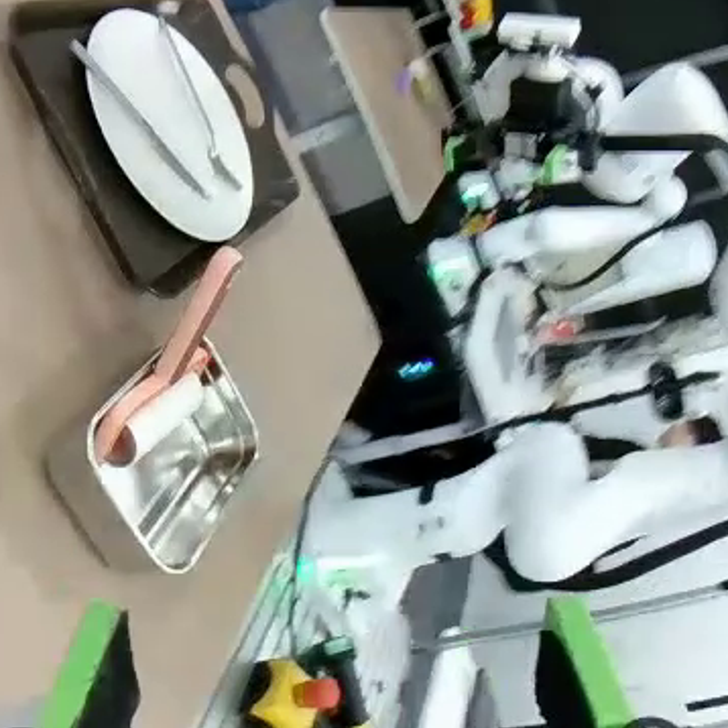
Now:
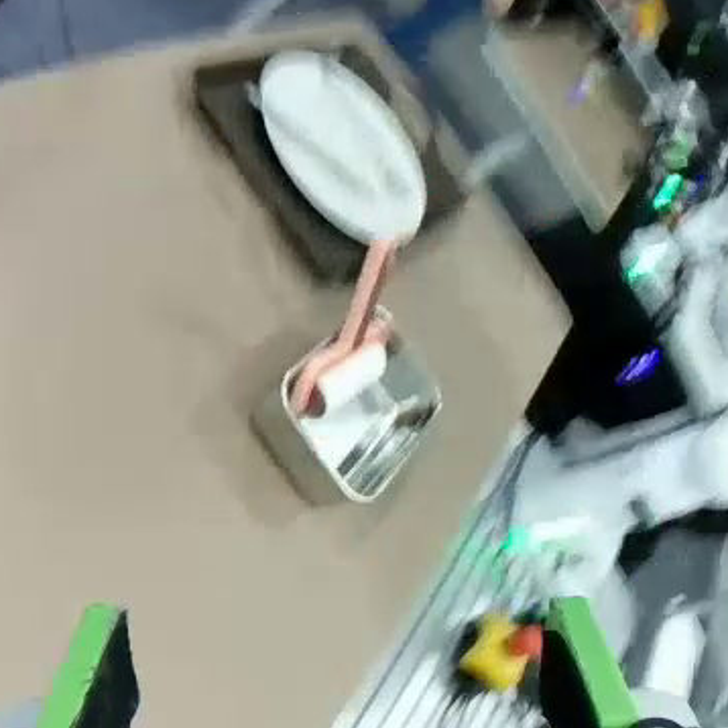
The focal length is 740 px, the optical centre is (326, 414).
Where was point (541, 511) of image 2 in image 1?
[332, 540]
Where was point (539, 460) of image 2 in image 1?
[331, 484]
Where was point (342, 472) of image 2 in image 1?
[144, 530]
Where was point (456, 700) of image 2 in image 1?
out of view
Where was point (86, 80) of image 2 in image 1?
out of view
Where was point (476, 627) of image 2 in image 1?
[266, 672]
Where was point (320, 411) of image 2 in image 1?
[127, 458]
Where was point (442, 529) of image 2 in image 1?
[247, 584]
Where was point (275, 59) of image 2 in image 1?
[112, 13]
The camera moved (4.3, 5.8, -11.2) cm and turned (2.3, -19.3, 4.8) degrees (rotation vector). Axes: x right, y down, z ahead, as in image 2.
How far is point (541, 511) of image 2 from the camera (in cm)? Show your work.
In image 1: (332, 540)
Lens distortion: too large to triangulate
Estimated depth ~ 107.1 cm
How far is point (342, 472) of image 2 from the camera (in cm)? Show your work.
In image 1: (144, 530)
Lens distortion: small
Without the rotation = (144, 530) rotated by (-2.3, 19.3, -4.8) degrees = (408, 562)
Parallax in y = 562 - 472 = 90 px
Pixels from centre = 562 - 414 = 148 px
Depth = (focal length * move down - pixels from centre * move ahead) / parallax = (740 * 5.8 - 148 * (-11.2)) / 90 = (4292 - (-1657.6)) / 90 = 5949.6 / 90 = 66.1 cm
